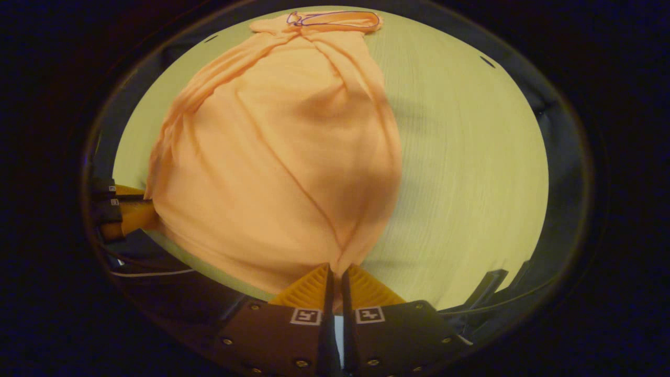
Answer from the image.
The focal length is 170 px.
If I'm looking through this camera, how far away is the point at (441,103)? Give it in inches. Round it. 5 inches
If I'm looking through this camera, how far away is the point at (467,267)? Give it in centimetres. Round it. 12 centimetres
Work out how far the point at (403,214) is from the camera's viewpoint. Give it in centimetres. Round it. 12 centimetres
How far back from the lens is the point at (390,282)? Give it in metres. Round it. 0.12 metres
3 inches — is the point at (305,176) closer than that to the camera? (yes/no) no
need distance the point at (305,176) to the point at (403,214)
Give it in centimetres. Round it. 8 centimetres
